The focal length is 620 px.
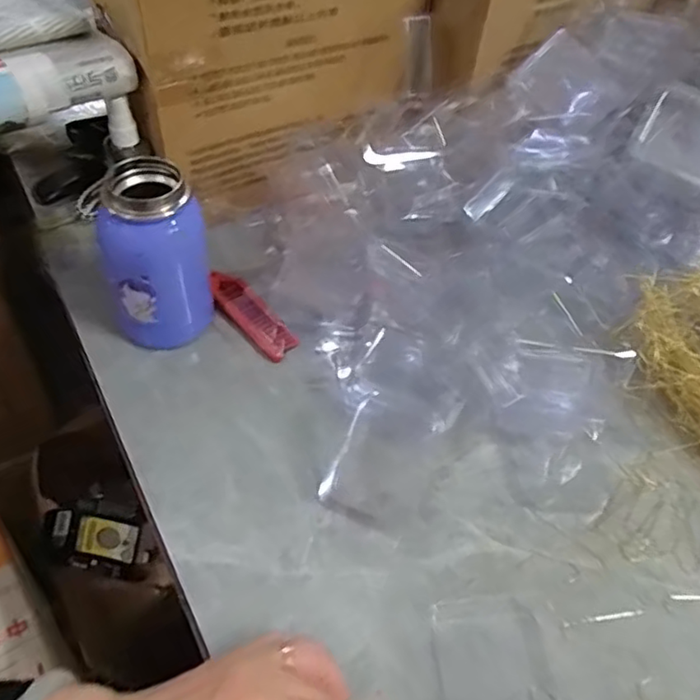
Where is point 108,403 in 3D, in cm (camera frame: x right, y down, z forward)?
(-18.6, 3.9, 48.6)

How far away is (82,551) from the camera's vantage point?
70.9cm

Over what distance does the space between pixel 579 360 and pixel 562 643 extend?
219 millimetres

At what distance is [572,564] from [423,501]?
0.105 m

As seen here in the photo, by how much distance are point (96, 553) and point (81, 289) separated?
12.86 inches

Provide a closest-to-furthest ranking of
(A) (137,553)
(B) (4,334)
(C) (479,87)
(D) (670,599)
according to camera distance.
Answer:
(D) (670,599) → (C) (479,87) → (B) (4,334) → (A) (137,553)

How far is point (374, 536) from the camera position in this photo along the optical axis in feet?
1.396

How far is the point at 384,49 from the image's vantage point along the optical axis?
0.571 metres

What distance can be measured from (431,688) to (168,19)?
1.584 feet

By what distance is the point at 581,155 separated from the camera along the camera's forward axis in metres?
0.539

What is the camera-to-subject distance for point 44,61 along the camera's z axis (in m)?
0.461

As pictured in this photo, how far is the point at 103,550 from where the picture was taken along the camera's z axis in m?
0.711

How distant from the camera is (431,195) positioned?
56.3cm

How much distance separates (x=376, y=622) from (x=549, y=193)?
0.381 meters

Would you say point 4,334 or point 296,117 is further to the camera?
point 4,334

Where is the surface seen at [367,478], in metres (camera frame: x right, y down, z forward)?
(0.013, 0.089, 0.449)

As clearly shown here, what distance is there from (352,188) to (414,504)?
11.55 inches

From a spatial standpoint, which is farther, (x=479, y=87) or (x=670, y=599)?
(x=479, y=87)

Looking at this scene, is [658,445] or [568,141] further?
[568,141]

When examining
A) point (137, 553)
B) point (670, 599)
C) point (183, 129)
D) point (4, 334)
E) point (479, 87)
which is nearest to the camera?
point (670, 599)

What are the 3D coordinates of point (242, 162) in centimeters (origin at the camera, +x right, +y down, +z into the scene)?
(-10.2, -18.0, 57.6)

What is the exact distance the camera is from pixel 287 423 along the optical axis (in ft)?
1.533

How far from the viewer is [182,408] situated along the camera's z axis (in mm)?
480
